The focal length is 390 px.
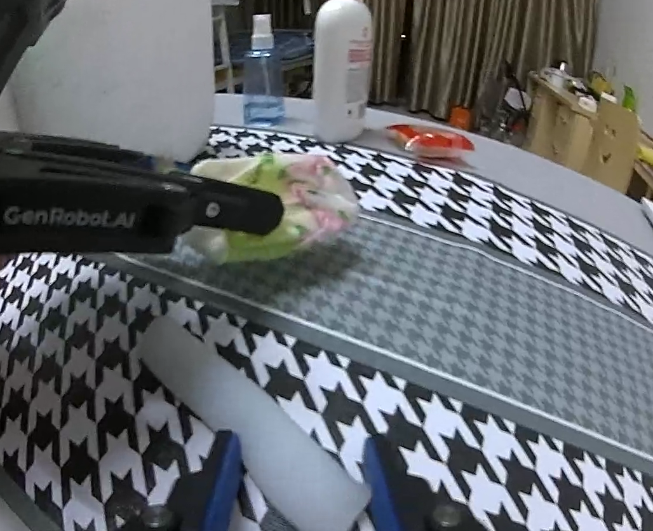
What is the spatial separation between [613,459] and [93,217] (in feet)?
0.68

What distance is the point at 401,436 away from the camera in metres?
0.13

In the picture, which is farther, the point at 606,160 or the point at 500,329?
the point at 606,160

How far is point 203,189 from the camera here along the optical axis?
131 mm

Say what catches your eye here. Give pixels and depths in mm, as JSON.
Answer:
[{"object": "white foam bar", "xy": [255, 432], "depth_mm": 116}]

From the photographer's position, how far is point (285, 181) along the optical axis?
177 millimetres

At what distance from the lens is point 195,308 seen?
175 mm

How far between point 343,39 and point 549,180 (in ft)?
0.83

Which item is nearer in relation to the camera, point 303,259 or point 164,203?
point 164,203

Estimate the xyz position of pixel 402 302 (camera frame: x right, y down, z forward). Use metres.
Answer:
(0.037, 0.017, 0.187)

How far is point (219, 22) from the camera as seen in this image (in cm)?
185.3

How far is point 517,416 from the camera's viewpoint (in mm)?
137

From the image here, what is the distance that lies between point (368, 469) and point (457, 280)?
0.411 feet

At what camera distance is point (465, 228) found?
253mm

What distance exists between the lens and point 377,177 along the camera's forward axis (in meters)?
0.31

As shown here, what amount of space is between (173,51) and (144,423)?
0.849ft

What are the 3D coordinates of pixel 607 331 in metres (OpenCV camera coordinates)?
(0.167, 0.029, 0.185)

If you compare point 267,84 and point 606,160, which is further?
point 606,160
